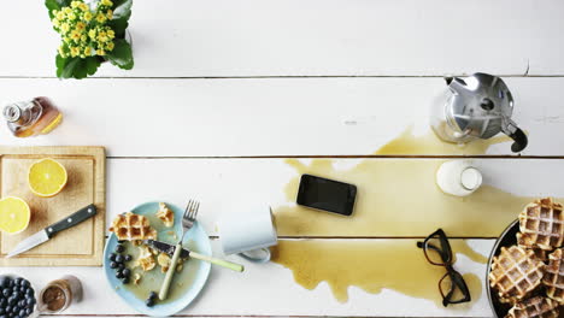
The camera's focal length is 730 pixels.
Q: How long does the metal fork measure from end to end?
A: Around 0.2 m
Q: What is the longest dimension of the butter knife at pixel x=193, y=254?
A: Around 0.2 m
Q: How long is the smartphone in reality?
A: Around 0.1 m
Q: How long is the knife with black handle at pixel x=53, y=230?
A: Around 0.2 m
